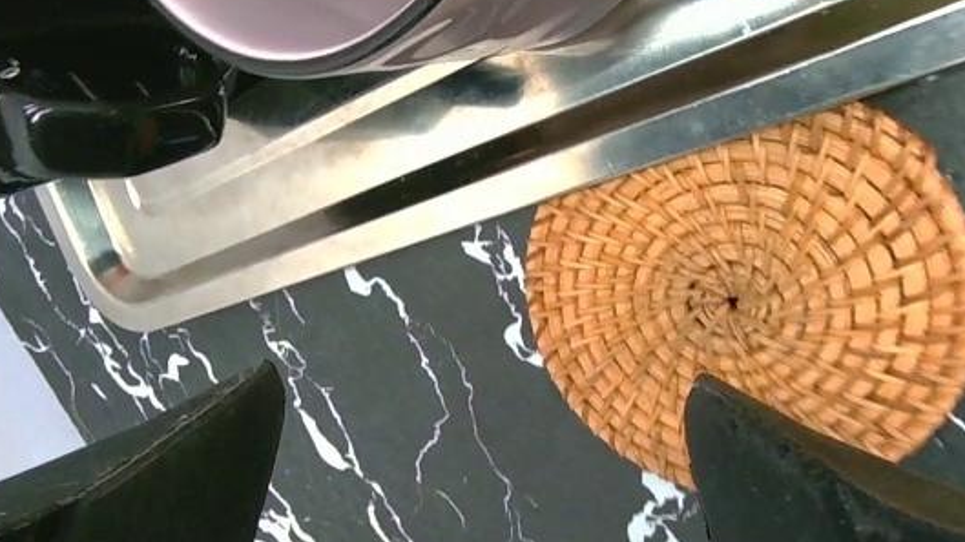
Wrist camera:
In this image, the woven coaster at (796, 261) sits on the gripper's right.
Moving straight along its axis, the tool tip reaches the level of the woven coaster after 3.1 cm.
